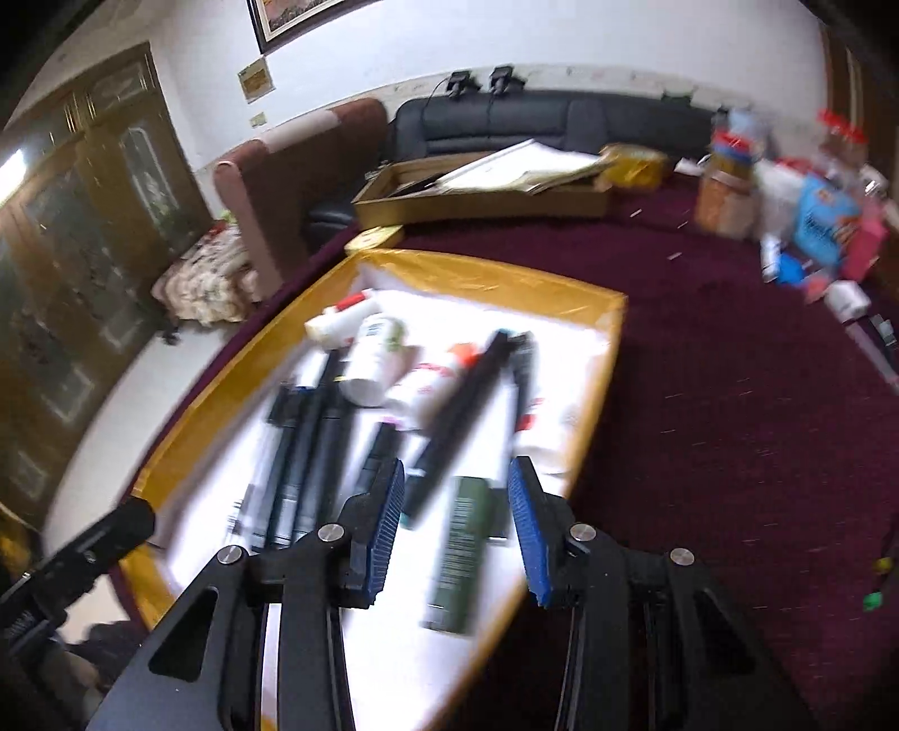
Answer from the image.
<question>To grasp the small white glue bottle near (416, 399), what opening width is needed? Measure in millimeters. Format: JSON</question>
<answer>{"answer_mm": 27}</answer>
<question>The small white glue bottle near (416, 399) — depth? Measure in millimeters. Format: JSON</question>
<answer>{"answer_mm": 187}</answer>
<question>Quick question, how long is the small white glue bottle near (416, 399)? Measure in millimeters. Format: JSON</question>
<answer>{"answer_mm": 59}</answer>
